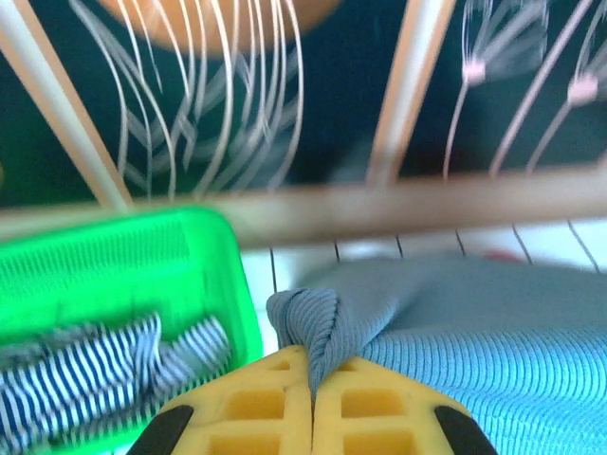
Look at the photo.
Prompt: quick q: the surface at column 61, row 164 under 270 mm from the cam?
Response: no

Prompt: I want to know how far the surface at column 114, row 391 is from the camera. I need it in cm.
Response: Its depth is about 39.6 cm.

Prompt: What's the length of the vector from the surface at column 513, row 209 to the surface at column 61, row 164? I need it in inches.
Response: Somewhere around 25.3 in.

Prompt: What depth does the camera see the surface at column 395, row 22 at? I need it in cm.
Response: I'd estimate 33.8 cm.

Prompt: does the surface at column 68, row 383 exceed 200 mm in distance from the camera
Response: yes

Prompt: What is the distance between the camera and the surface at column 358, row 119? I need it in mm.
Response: Its depth is about 424 mm.

